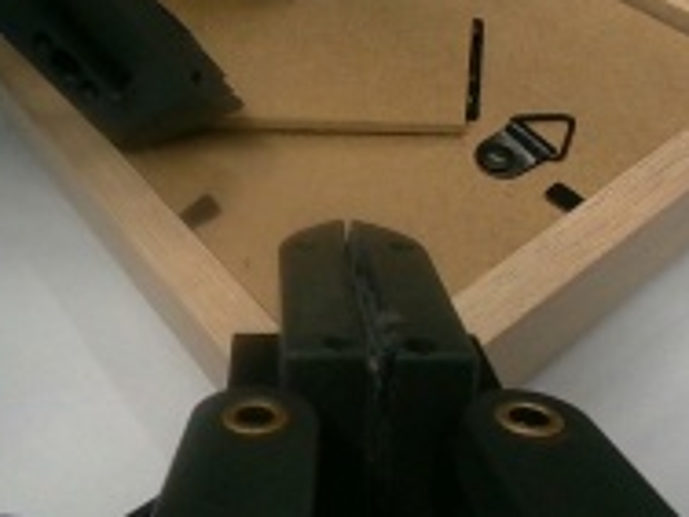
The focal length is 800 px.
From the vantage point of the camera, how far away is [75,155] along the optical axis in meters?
0.141

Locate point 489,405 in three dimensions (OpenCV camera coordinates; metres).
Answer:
(0.012, 0.013, 0.072)

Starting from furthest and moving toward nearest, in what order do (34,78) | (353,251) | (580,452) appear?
(34,78)
(353,251)
(580,452)

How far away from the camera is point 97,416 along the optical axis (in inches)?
5.57

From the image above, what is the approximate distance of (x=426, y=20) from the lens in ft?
0.535

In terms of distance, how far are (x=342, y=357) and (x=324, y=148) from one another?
77mm

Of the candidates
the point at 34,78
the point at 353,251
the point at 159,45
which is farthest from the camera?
the point at 34,78

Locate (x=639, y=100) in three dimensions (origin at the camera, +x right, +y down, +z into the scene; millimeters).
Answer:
(52, -28, 147)

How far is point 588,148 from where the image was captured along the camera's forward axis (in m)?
0.140

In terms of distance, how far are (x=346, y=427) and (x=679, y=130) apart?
9.6cm

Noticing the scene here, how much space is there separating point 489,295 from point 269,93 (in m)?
0.059

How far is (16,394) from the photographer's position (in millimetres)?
145

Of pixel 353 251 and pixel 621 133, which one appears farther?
pixel 621 133

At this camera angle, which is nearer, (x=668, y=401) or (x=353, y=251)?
(x=353, y=251)

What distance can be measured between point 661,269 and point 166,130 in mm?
94

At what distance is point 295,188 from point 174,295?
0.030m

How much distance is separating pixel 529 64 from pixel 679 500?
8.0cm

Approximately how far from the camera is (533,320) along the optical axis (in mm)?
121

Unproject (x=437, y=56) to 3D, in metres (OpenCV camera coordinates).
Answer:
(0.018, -0.039, 0.156)

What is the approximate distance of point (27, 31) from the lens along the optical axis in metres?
0.121

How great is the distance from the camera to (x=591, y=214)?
0.127 meters

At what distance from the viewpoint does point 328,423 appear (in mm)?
74

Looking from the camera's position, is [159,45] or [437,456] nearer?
[437,456]
